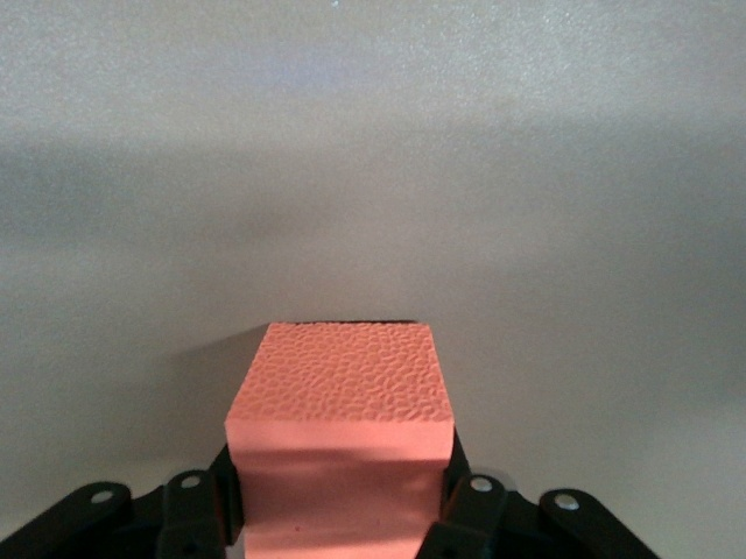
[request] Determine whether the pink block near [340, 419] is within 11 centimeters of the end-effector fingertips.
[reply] yes
